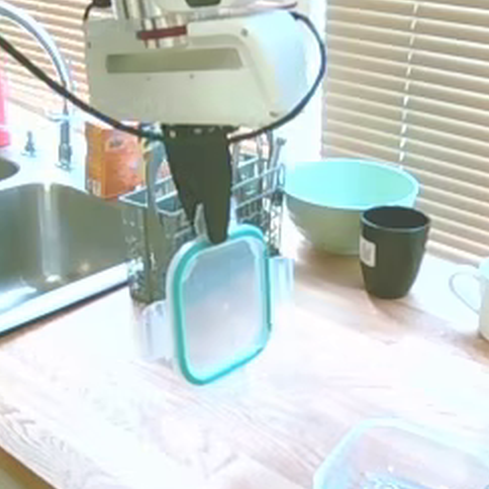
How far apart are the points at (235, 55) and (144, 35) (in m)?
0.07
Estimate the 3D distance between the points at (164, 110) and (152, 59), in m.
0.04
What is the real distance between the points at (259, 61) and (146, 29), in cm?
9.8
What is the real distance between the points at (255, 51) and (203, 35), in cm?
4.8
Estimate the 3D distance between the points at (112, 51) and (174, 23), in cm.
8.4
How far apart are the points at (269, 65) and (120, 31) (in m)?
0.14
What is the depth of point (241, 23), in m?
0.51
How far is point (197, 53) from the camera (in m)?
0.56
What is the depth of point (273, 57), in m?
0.52
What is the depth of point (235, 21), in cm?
51.5
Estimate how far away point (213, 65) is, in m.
0.55
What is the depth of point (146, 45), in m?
0.59
